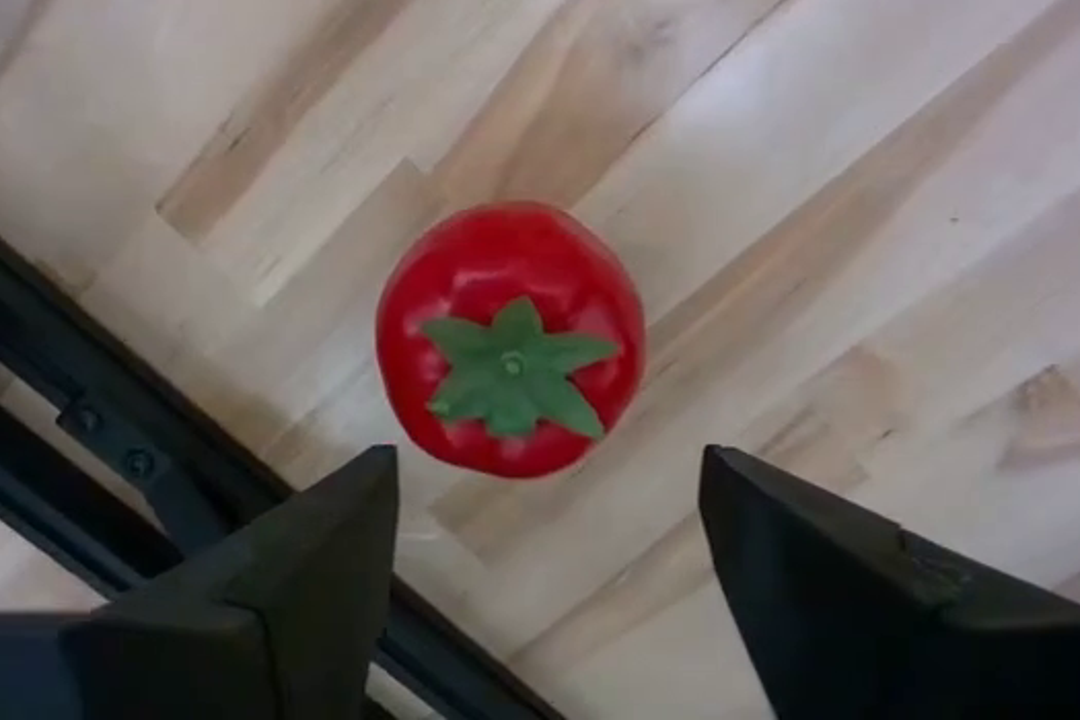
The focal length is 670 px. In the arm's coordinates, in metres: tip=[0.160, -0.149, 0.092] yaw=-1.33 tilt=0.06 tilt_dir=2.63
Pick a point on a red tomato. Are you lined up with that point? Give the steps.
Red tomato: at (511, 321)
Spot straight below the gripper: (545, 369)
Gap right in the picture ≈ -0.008 m
Gap up in the picture ≈ 0.011 m
Picture right, in the arm's axes = (cos(yaw), sin(yaw)) = (cos(-1.33), sin(-1.33)) = (0.238, -0.971)
Picture up, in the arm's axes = (-sin(yaw), cos(yaw)) = (0.971, 0.238)
Move = gap right * picture right + gap up * picture up = -0.008 * (0.238, -0.971) + 0.011 * (0.971, 0.238) = (0.009, 0.010) m
New position = tip + move = (0.160, -0.149) + (0.009, 0.010) = (0.169, -0.139) m
Distance to move = sqrt(0.009^2 + 0.010^2) = 0.013 m
Lined up (within 0.02 m)? 0.013 < 0.02, so yes
